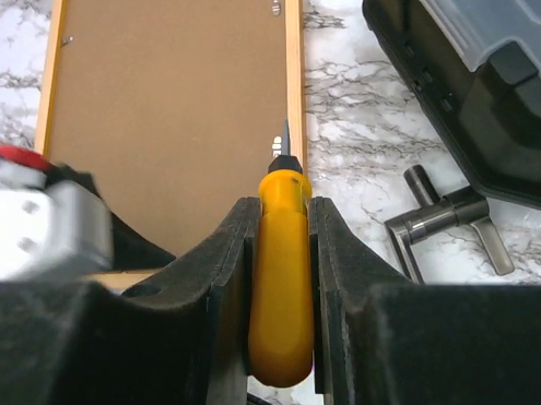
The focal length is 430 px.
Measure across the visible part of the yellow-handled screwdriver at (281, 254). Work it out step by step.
Actual size ~ 1.4 cm
Edge pixels: (255, 254), (309, 254)
Size in the image = 309 - 255 = 54 px
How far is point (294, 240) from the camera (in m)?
0.12
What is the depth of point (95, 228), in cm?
20.5
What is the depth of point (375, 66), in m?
0.44
